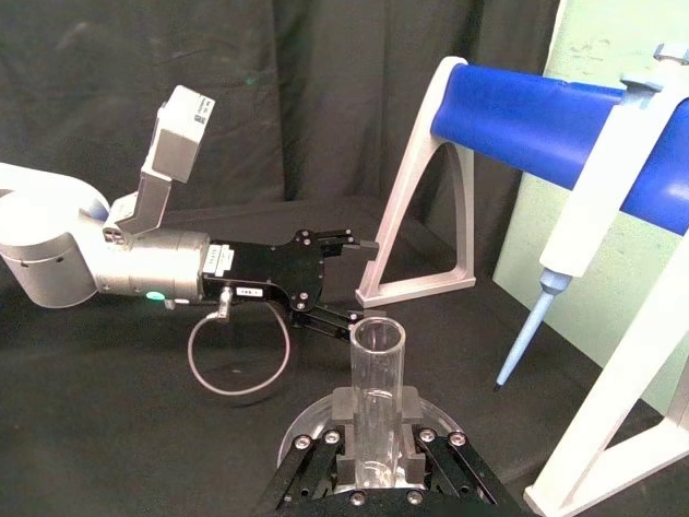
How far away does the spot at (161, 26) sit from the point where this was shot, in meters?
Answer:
The spot at (161, 26) sits about 0.616m away.
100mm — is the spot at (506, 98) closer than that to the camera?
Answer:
No.
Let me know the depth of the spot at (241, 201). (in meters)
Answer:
The spot at (241, 201) sits about 0.787m away.
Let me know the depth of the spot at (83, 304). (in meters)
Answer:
The camera is 0.487m from the spot at (83, 304).
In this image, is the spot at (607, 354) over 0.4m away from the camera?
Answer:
Yes.
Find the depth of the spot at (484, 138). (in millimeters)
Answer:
It's 377mm away.
